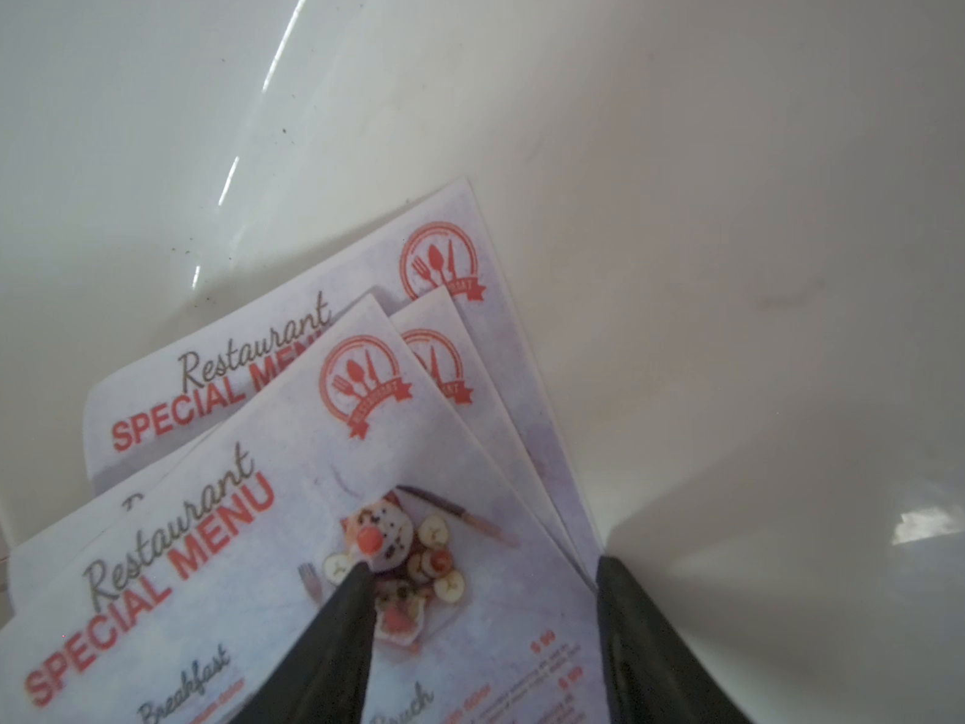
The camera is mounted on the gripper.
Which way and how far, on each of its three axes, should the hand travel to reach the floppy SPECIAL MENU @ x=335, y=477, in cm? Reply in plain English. Seen from the gripper's frame, the fingertips reach the floppy SPECIAL MENU @ x=335, y=477 by moving 3.8cm left, 1.7cm up and 1.4cm forward.
